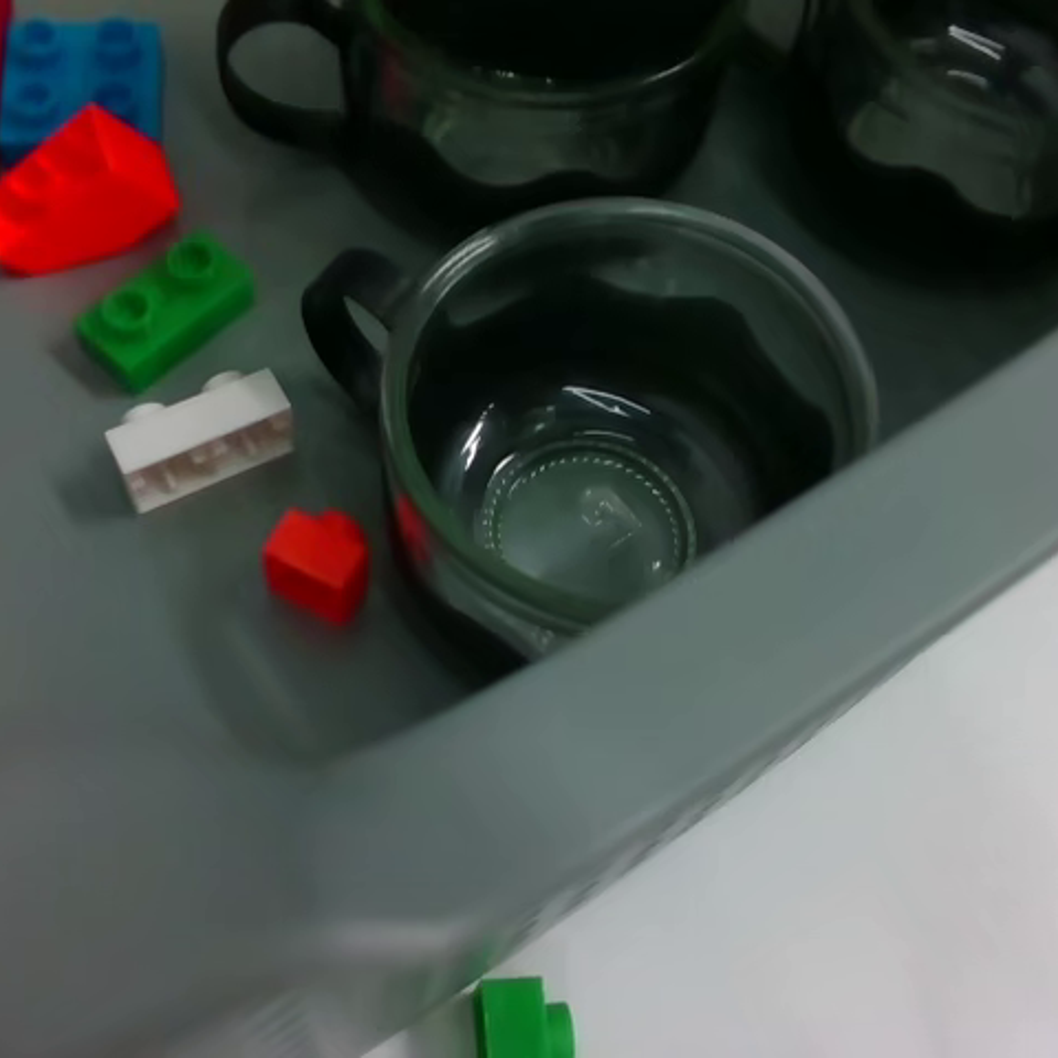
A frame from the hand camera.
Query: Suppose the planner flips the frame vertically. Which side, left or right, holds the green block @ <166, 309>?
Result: left
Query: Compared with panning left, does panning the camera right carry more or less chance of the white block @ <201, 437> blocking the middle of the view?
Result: less
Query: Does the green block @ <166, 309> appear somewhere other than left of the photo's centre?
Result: no
